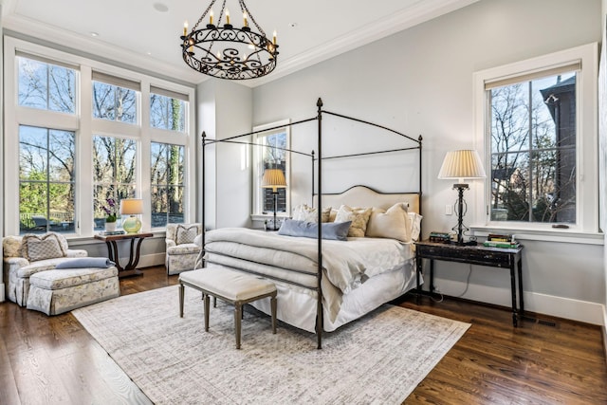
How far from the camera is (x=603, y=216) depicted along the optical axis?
252 centimetres

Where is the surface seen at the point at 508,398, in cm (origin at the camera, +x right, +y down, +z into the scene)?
(123, 117, 191)

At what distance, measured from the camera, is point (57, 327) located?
2979 mm

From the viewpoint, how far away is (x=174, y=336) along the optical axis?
2762 millimetres

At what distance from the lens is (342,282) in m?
2.55

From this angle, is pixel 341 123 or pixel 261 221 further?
pixel 261 221

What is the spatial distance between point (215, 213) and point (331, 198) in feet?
7.31

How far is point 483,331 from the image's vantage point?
2844 millimetres

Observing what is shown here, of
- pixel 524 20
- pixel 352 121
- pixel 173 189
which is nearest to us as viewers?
pixel 524 20

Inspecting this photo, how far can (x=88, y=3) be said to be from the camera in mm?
3836

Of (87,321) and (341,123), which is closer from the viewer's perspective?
(87,321)

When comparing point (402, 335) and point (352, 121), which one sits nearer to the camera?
point (402, 335)

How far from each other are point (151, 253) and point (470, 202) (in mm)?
5064

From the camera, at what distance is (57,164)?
184 inches

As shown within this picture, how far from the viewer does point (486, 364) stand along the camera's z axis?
2.29 meters

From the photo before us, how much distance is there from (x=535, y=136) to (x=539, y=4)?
4.25 feet

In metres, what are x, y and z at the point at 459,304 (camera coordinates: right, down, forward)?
(1.74, 1.14, 3.54)

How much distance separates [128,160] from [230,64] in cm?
324

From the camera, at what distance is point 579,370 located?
2.21m

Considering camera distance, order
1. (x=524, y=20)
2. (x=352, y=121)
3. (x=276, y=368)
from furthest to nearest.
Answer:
(x=352, y=121) → (x=524, y=20) → (x=276, y=368)

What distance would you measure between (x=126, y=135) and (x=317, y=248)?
430cm

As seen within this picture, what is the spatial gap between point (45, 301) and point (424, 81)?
493 cm

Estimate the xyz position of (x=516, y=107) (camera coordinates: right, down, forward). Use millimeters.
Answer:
(2307, -1027, 3453)
